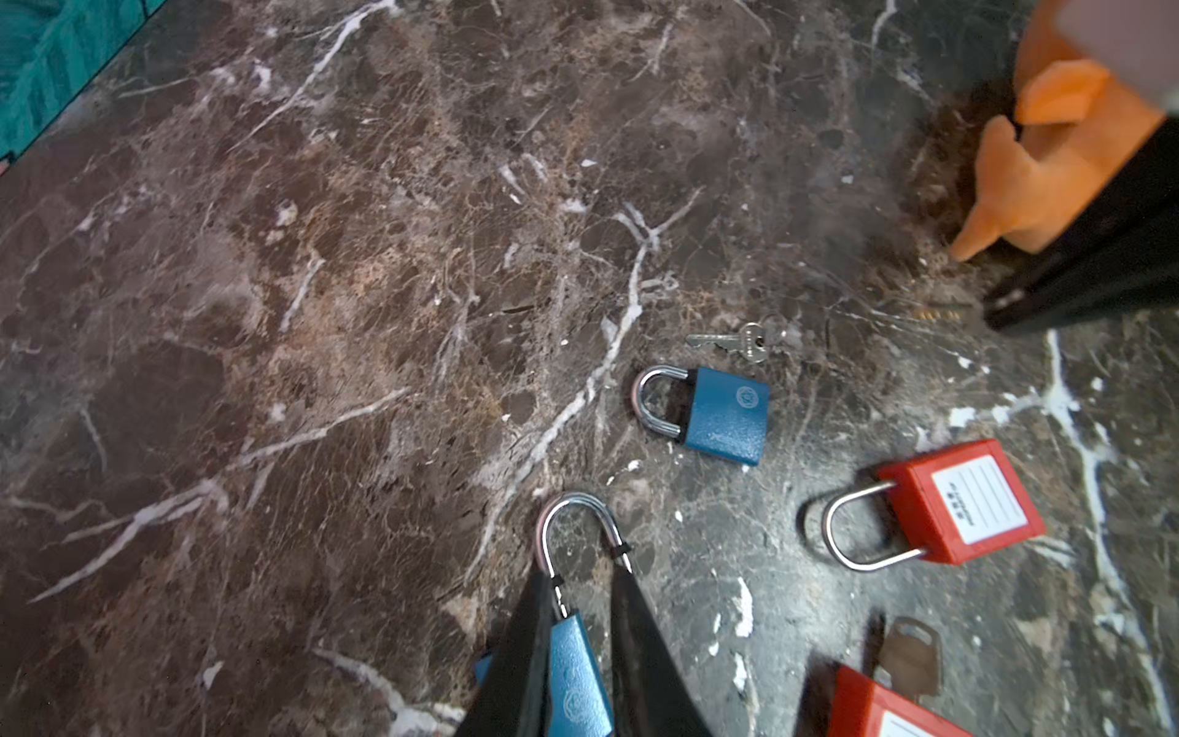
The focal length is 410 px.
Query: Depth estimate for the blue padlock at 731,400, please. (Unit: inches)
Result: 7.5
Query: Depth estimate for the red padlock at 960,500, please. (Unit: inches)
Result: 6.9
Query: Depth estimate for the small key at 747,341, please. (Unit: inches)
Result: 8.5
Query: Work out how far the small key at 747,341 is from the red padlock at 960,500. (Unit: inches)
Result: 4.2
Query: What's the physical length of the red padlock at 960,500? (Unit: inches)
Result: 3.3
